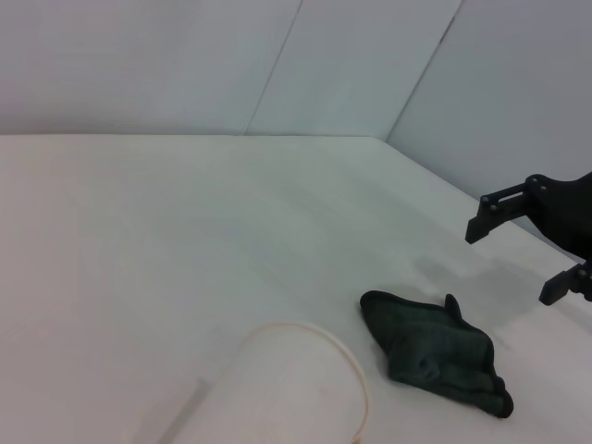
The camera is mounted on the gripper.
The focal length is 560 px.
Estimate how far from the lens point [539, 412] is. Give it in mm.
432 millimetres

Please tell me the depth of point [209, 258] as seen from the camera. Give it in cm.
41.6 centimetres

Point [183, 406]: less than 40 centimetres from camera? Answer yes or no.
Yes

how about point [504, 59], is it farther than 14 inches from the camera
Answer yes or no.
Yes

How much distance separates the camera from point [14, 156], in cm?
42.0 centimetres

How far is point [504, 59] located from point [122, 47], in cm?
61.3 centimetres

